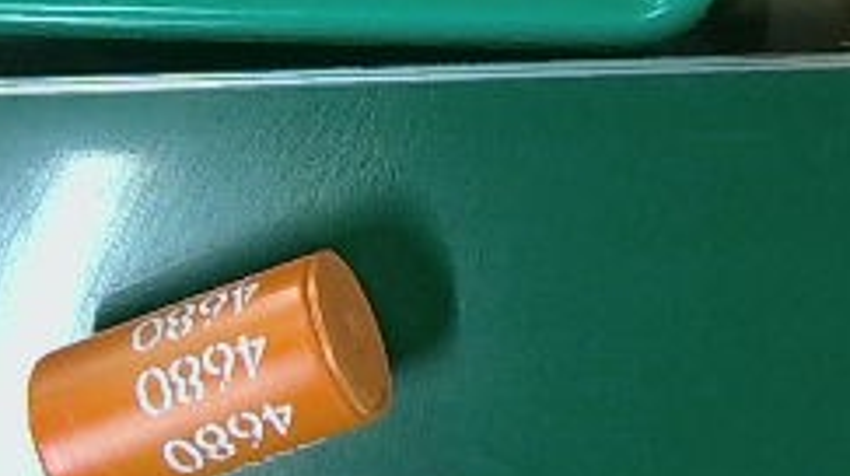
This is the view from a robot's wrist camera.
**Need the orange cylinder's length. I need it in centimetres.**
9.0 cm

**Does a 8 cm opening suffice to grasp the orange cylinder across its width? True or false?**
true

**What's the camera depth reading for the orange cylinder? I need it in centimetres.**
40.7 cm

